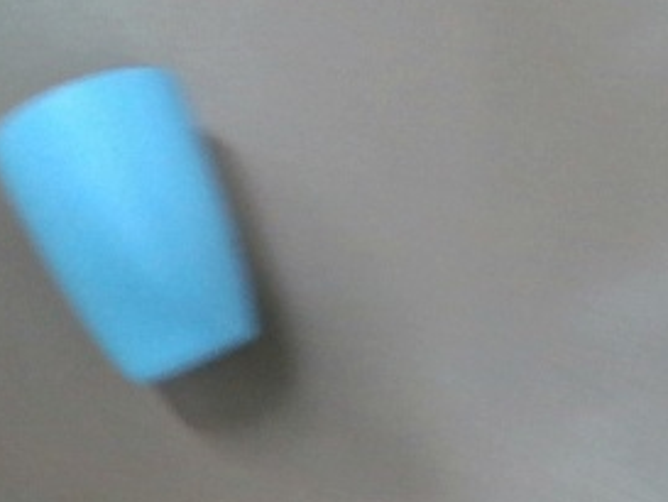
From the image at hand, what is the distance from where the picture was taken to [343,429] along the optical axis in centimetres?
38.5

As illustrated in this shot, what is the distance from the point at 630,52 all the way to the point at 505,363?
0.137 meters

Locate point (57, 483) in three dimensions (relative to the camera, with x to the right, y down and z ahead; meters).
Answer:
(-0.117, 0.099, 0.395)

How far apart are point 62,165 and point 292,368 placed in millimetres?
120

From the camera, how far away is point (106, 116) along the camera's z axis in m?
0.356

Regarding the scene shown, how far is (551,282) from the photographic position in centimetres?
38.4

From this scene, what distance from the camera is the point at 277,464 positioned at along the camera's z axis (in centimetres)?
38.6

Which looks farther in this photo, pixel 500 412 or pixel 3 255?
pixel 3 255

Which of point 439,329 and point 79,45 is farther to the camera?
point 79,45

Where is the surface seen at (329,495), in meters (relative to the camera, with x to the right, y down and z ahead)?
(-0.002, 0.101, 0.382)

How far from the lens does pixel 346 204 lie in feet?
1.311

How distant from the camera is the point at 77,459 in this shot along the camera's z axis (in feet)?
1.299

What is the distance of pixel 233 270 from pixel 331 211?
5.1 cm

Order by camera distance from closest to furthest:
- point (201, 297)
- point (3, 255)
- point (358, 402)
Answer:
point (201, 297) < point (358, 402) < point (3, 255)

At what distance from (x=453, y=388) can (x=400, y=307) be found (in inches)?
1.57

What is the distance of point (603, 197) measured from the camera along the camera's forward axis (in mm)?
388

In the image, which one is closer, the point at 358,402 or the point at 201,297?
the point at 201,297

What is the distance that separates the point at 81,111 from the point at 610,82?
8.24 inches

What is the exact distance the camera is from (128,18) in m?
0.422

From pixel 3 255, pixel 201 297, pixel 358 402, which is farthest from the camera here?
pixel 3 255

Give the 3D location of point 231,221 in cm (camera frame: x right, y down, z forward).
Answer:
(-4.3, -1.1, 40.4)

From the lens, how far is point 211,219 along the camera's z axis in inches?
14.77

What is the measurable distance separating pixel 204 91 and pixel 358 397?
0.145 m
